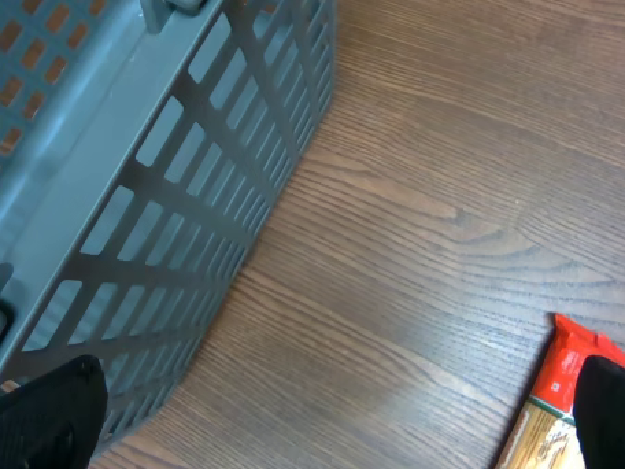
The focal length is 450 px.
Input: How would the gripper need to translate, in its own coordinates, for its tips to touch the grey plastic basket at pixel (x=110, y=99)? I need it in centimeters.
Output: left by 6.5, up by 4.8 and forward by 6.3
